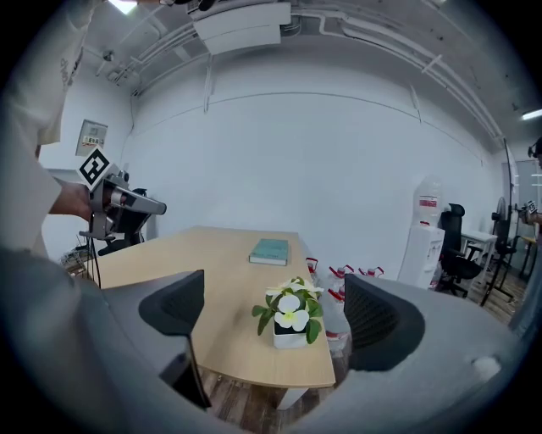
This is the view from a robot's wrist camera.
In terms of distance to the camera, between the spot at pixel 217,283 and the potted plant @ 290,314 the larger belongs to the spot at pixel 217,283.
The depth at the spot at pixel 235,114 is 1068 mm.
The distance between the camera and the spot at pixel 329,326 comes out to 545 mm.
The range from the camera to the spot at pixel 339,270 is 876 mm.
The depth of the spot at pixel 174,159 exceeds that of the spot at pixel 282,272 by 748 mm.
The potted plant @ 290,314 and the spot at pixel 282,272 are 316 mm apart.
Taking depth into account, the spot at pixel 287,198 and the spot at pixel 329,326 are 956 mm apart.
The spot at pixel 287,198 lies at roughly 1087 mm from the camera.
